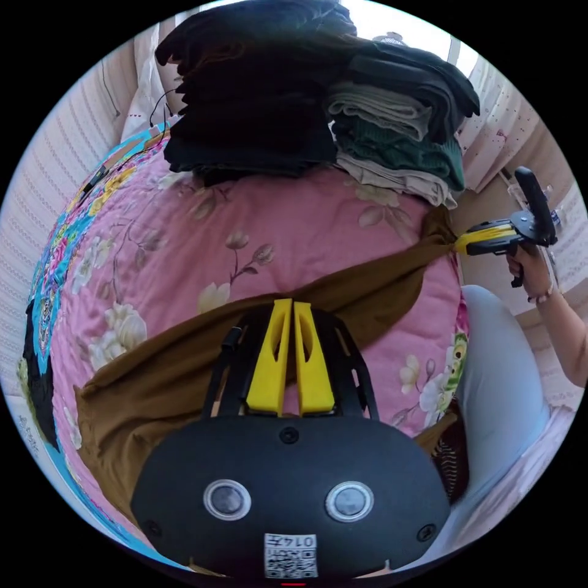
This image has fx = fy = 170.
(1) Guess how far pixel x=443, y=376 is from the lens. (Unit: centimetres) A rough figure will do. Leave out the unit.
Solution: 18
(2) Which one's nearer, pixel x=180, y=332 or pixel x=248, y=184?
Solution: pixel x=180, y=332
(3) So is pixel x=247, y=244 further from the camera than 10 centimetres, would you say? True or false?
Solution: True.
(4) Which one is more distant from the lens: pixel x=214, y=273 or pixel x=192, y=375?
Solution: pixel x=214, y=273
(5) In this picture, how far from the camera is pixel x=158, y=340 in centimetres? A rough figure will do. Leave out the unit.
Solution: 17
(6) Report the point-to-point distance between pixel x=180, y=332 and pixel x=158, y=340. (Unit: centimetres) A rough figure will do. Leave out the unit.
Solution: 4
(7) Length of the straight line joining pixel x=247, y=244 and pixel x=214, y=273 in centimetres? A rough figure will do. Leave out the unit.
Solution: 6
